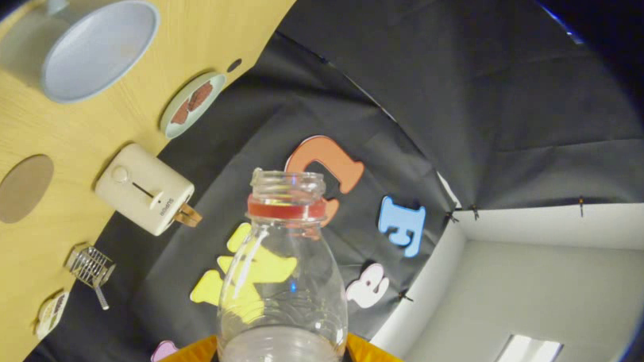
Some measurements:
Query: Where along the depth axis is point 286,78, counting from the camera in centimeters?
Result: 89.2 cm
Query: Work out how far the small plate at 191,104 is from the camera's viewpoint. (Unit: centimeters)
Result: 49.9 cm
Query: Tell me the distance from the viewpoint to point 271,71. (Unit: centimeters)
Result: 86.3 cm
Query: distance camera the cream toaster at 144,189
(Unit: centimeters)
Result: 35.3 cm
